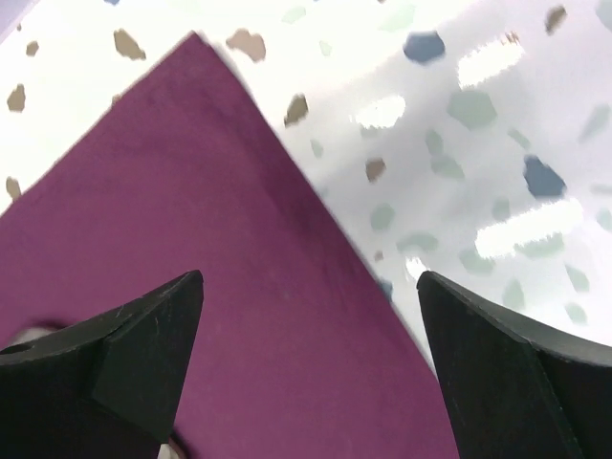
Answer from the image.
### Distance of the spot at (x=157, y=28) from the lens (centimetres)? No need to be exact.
The camera sees the spot at (x=157, y=28) at a depth of 17 cm.

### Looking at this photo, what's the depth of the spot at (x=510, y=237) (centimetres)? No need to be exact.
Seen from the camera, the spot at (x=510, y=237) lies at a depth of 17 cm.

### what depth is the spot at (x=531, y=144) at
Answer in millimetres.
The spot at (x=531, y=144) appears at a camera distance of 152 mm.

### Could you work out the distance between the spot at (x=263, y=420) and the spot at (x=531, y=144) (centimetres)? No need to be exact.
Measured in 3D, the distance from the spot at (x=263, y=420) to the spot at (x=531, y=144) is 22 cm.

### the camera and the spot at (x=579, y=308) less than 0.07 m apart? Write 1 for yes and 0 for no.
0

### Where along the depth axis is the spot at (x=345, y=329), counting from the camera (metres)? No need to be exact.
Seen from the camera, the spot at (x=345, y=329) lies at a depth of 0.20 m.

